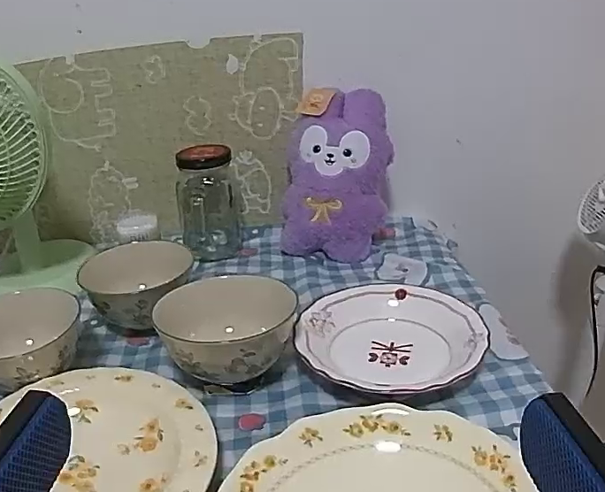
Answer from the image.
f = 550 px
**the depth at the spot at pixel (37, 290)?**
19.9 in

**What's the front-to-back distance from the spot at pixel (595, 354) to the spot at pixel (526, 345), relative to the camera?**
7.5 in

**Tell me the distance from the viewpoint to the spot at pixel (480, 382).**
18.0 in

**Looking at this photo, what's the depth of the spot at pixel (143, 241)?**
25.5 in

